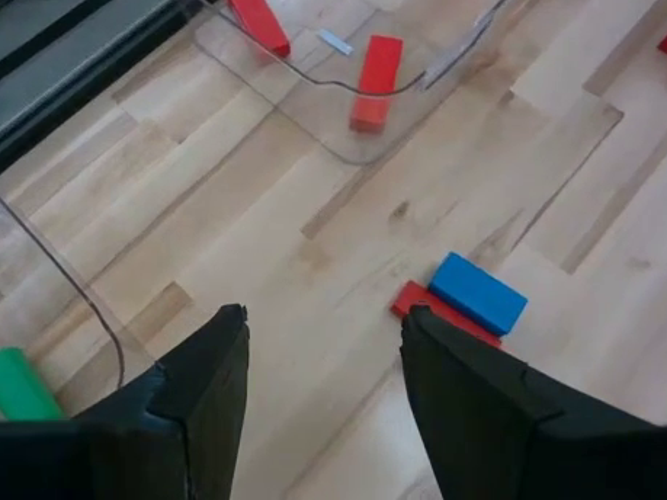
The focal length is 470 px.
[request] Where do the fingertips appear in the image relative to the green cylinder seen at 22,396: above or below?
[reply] In the image, the fingertips are above the green cylinder seen at 22,396.
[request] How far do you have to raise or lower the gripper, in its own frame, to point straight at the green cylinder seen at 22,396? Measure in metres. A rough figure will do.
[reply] Move 0.14 metres down.
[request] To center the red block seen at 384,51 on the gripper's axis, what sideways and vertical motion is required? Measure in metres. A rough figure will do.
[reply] Go 0.08 metres to the right and 0.07 metres up.
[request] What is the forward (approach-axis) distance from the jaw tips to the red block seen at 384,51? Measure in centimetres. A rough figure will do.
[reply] Roughly 34 centimetres ahead of the tips.
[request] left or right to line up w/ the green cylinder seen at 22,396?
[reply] Pretty sure it's left.
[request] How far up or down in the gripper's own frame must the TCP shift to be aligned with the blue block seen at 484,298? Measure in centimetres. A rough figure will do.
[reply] Move 9 centimetres down.
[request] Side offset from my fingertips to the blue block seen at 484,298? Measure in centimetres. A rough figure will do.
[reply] Should be 13 centimetres to the right.
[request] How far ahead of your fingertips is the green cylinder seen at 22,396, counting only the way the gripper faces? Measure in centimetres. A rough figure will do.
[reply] That'd be 16 centimetres.
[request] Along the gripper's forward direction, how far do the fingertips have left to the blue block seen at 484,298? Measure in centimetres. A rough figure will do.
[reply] About 19 centimetres along the axis.
